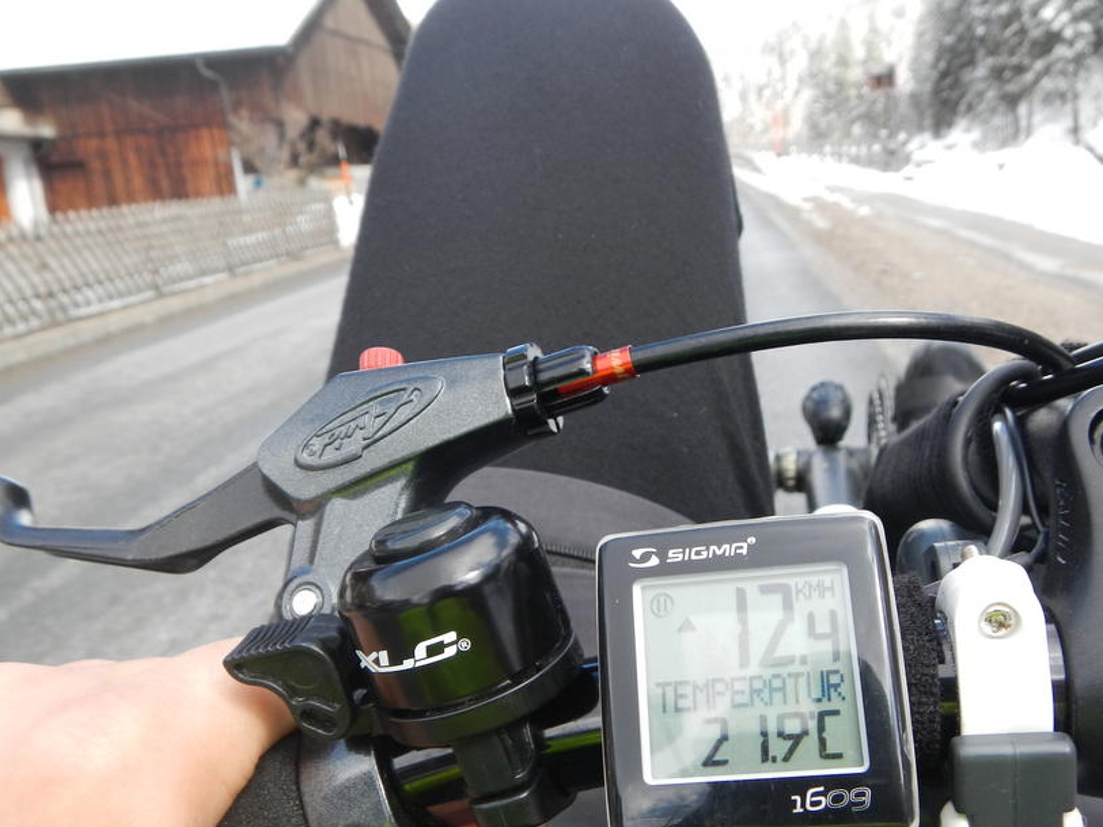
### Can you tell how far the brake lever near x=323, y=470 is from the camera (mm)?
Estimated at 250 mm.

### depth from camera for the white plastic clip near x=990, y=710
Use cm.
I'd estimate 21.5 cm.

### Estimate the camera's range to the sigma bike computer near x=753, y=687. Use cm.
Around 21.4 cm.

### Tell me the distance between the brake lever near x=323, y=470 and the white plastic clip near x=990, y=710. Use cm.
Around 12.4 cm.

